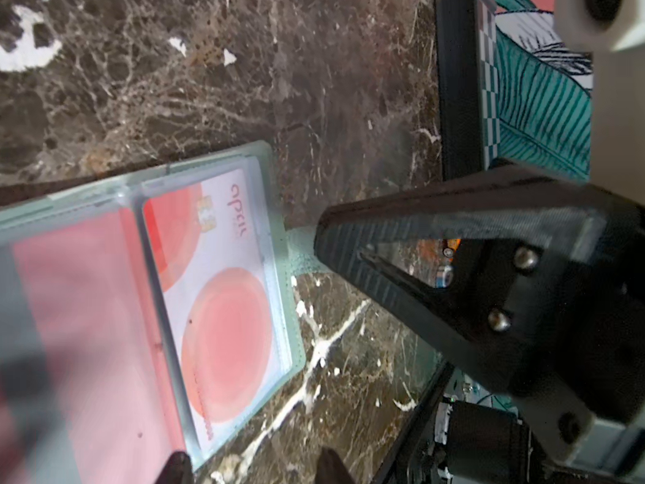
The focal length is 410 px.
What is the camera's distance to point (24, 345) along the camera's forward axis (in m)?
0.09

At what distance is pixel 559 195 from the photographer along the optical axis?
14.0 cm

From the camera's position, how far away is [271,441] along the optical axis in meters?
0.20

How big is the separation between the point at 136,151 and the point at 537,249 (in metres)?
0.13

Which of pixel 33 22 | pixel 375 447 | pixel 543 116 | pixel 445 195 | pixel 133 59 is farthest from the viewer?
pixel 543 116

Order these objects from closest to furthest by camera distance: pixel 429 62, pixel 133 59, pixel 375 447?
pixel 133 59, pixel 375 447, pixel 429 62

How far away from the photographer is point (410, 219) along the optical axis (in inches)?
5.58

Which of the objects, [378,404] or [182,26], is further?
[378,404]

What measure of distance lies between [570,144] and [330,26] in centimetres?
47.4

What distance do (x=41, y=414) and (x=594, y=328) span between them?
15.8cm

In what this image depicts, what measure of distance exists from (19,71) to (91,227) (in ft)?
0.14

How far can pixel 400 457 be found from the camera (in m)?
0.34

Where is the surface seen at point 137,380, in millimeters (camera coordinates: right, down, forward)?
(-57, 40, 119)

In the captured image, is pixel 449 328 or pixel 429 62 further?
pixel 429 62

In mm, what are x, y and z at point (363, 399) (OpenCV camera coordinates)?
(25, 99, 290)

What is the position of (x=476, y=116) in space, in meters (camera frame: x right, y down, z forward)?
(0.149, -0.119, 0.449)

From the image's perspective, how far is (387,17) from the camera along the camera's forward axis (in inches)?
12.93

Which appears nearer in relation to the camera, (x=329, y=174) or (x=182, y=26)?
(x=182, y=26)

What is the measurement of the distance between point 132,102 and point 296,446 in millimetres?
175

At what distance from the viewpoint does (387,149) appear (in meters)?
0.33

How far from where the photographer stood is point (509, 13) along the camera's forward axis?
604 millimetres

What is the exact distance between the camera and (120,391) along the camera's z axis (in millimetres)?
114

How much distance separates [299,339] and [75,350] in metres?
0.12
